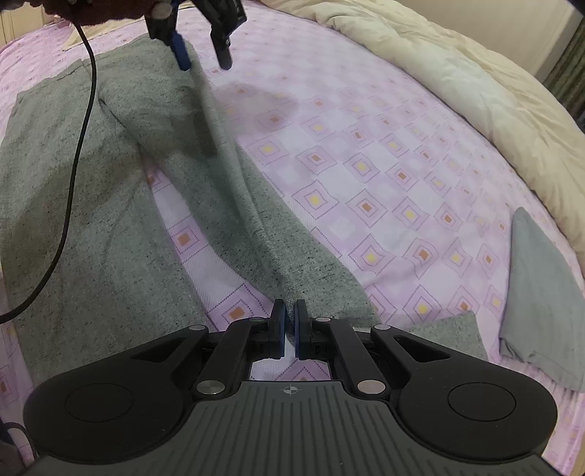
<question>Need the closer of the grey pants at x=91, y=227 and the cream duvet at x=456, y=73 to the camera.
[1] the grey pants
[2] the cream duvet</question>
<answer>[1]</answer>
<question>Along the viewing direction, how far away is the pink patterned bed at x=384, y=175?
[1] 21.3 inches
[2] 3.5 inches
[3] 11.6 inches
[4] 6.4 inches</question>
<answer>[3]</answer>
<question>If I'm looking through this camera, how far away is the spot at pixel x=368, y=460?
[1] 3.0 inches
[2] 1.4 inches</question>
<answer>[2]</answer>
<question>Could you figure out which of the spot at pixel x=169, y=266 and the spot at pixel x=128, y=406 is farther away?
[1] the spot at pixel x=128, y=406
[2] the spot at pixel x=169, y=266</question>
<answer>[2]</answer>
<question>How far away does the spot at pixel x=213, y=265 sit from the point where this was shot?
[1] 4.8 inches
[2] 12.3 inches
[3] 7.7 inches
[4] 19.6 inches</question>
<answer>[3]</answer>
